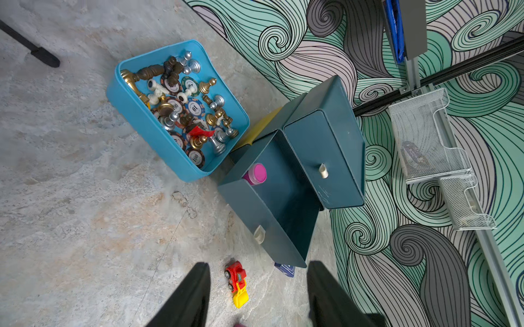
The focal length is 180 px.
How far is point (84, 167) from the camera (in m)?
0.23
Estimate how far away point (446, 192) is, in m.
0.54
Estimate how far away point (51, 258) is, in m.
0.20
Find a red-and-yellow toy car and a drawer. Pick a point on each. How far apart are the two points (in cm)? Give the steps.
Red-and-yellow toy car: at (235, 273), depth ≈ 33.4 cm
Drawer: at (310, 134), depth ≈ 30.0 cm
Difference across the image ≈ 26.3 cm
Depth difference = 33.4 - 30.0 = 3.4 cm
Straight-line distance = sqrt(difference across the image^2 + depth difference^2) = sqrt(26.3^2 + 3.4^2) = 26.5 cm
